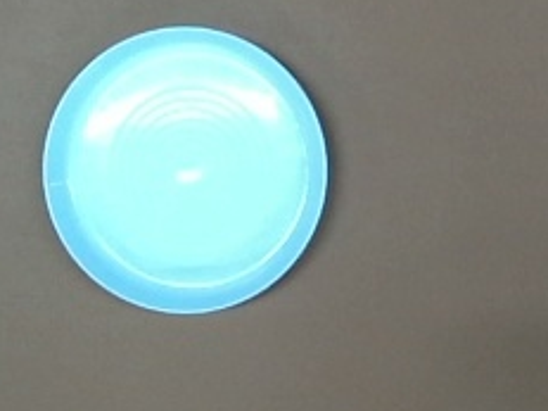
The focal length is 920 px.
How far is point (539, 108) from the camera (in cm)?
60.5
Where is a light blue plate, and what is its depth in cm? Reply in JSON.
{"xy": [186, 143], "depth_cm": 60.4}
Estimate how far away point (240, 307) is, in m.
0.61
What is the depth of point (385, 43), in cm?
60.7
